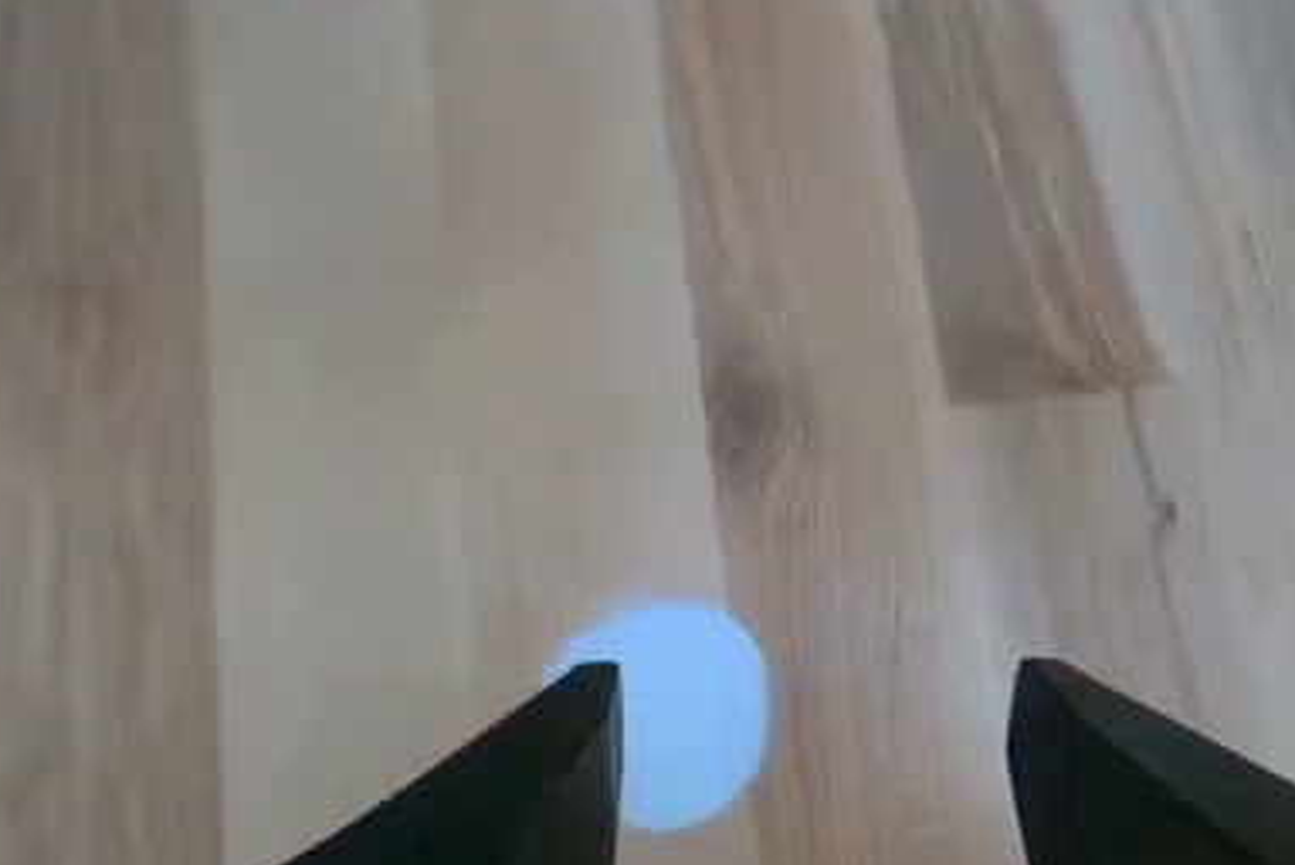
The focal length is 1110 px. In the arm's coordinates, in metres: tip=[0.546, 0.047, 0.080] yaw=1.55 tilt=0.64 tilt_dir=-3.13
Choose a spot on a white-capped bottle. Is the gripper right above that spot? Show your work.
White-capped bottle: at (652, 714)
Going straight down, the gripper lands at: (794, 767)
Gap right in the picture ≈ -0.019 m
Gap up in the picture ≈ 0.002 m
Picture right, in the arm's axes = (cos(yaw), sin(yaw)) = (cos(1.55), sin(1.55)) = (0.021, 1.000)
Picture up, in the arm's axes = (-sin(yaw), cos(yaw)) = (-1.000, 0.021)
Move = gap right × picture right + gap up × picture up = -0.019 × (0.021, 1.000) + 0.002 × (-1.000, 0.021) = (-0.002, -0.019) m
New position = tip + move = (0.546, 0.047) + (-0.002, -0.019) = (0.544, 0.028) m
Distance to move = √((-0.002)² + (-0.019)²) = 0.019 m
Lined up (within 0.02 m)? 0.019 < 0.02, so yes
